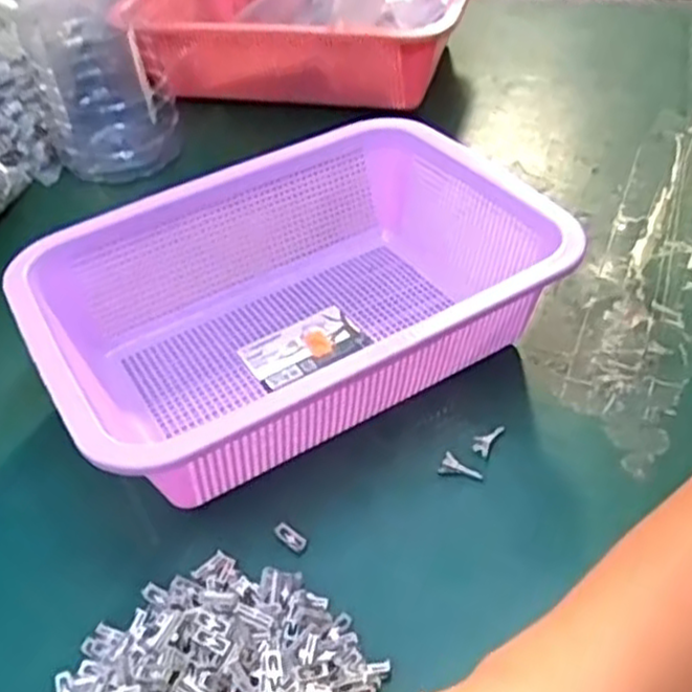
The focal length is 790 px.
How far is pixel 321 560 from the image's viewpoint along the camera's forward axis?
0.35 meters

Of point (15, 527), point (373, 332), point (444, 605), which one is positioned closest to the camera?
point (444, 605)

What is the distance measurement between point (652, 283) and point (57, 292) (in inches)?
13.66

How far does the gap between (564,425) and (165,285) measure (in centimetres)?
24.1

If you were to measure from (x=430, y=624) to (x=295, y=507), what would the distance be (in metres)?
0.08

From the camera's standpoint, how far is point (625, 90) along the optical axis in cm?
64.4

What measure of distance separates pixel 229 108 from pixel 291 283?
0.23 meters

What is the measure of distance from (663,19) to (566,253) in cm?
46.2

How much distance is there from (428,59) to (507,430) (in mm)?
325

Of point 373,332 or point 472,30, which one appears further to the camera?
point 472,30

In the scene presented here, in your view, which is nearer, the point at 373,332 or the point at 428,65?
the point at 373,332

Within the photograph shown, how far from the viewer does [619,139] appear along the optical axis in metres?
0.62

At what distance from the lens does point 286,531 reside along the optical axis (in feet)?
1.19

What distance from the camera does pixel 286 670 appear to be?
0.985 ft

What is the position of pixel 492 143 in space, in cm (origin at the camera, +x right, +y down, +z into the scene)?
(11.2, -15.5, 59.9)

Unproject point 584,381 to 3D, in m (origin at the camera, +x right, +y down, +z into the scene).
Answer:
(0.128, 0.019, 0.423)

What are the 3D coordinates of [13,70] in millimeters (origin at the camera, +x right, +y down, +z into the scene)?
(-254, -210, 599)

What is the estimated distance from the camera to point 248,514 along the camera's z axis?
0.37m

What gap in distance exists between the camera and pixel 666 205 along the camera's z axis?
531 mm

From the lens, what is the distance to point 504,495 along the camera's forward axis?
375 mm

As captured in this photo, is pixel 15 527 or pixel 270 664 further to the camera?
pixel 15 527

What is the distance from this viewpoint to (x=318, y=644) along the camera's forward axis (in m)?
0.32

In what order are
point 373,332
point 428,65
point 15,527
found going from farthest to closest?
1. point 428,65
2. point 373,332
3. point 15,527
